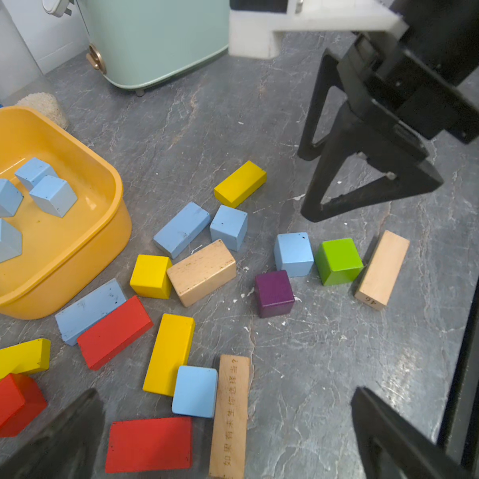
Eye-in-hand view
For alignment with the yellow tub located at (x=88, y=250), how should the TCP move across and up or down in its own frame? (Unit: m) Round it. left 0.12 m, down 0.03 m
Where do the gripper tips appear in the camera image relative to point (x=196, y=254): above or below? below
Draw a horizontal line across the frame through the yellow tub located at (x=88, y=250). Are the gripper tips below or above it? below
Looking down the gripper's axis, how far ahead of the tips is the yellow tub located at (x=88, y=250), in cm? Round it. 15 cm
